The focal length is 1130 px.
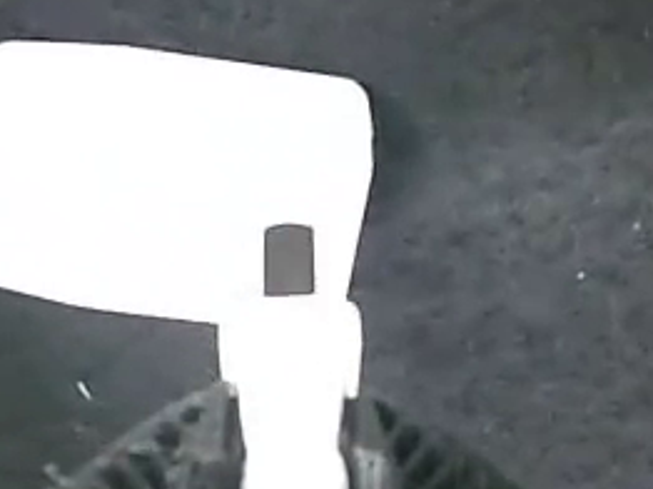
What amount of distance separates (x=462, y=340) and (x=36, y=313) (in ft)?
0.21

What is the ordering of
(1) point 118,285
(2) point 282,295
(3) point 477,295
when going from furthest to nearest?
(3) point 477,295
(1) point 118,285
(2) point 282,295

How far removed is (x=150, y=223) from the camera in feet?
0.47

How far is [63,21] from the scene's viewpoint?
14.3 centimetres

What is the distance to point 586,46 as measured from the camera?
0.15 metres

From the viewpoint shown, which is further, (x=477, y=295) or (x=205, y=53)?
(x=477, y=295)

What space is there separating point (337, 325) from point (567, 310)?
2.28 inches

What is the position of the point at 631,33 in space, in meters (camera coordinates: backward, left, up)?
(-0.146, -0.039, 0.027)

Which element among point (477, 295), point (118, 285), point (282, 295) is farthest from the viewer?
point (477, 295)

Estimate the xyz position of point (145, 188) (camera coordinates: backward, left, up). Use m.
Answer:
(-0.141, 0.022, 0.007)

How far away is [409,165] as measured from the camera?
0.16 metres

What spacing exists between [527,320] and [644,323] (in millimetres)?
19

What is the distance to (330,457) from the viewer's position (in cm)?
12.4

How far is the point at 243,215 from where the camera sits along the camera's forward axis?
14.3 centimetres

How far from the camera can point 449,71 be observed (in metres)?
0.15

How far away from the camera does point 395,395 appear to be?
182 millimetres

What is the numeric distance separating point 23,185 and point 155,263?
0.02 m

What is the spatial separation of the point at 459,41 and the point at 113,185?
48mm

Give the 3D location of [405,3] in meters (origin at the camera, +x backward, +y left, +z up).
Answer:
(-0.142, -0.010, 0.030)

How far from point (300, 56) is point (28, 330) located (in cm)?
6.1

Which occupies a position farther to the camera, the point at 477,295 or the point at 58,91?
the point at 477,295

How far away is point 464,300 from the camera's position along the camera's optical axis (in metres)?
0.17

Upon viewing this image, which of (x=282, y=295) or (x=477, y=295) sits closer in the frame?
(x=282, y=295)
